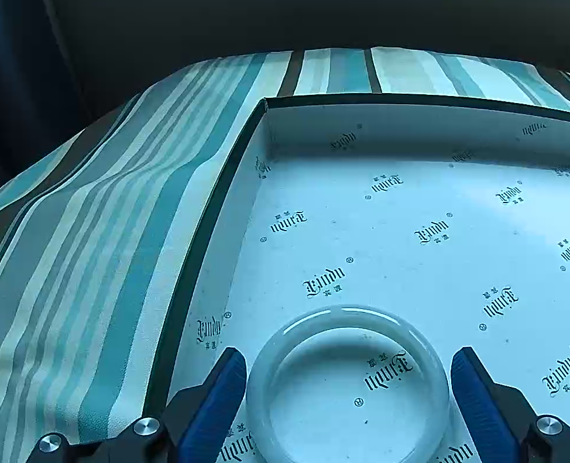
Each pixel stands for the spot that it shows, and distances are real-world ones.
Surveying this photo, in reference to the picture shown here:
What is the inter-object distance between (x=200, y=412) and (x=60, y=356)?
11.9 centimetres

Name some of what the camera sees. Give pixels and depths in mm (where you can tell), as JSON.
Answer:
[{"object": "pale jade bangle", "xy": [350, 401]}, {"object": "shallow white box lid", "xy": [467, 249], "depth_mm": 154}]

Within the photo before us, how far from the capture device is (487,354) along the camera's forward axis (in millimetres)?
117

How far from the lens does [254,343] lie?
0.139m

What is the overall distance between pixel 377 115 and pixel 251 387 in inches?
6.62

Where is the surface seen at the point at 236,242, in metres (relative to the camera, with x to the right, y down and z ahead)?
(-0.023, 0.005, 0.173)

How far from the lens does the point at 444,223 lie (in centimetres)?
16.7

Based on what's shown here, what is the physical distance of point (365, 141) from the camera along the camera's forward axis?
0.713 feet

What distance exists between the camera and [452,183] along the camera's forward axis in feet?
0.613

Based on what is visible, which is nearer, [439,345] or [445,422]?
[445,422]

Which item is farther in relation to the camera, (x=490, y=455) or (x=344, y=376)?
(x=344, y=376)

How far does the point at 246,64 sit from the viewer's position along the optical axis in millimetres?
422

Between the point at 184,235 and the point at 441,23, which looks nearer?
the point at 184,235

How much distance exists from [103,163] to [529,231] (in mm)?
344

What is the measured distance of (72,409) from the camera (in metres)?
0.129

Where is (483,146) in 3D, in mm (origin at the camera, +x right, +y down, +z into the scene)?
(124, -57, 201)

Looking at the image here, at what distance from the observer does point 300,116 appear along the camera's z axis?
0.216 meters

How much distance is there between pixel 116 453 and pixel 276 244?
0.406 ft
